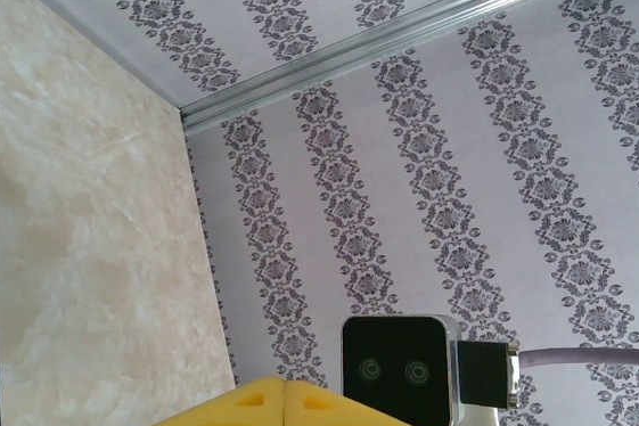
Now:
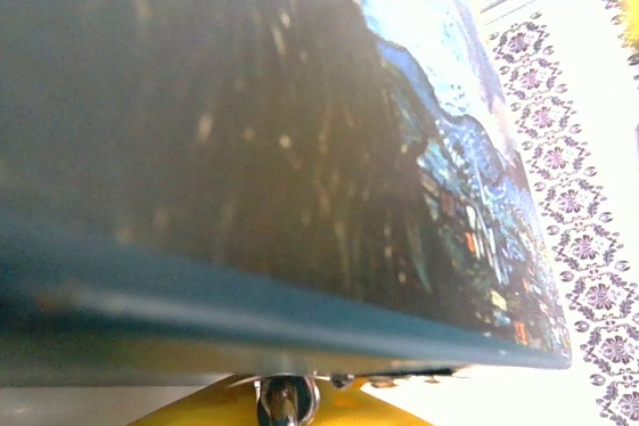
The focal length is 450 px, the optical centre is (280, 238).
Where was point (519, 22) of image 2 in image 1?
[242, 116]
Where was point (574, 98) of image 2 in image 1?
[278, 186]
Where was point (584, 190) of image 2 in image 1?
[284, 261]
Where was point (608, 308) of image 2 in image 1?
[297, 354]
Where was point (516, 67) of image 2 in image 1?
[240, 154]
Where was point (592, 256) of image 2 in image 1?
[288, 314]
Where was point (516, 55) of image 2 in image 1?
[240, 144]
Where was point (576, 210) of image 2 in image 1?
[278, 277]
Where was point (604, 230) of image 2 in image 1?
[295, 294]
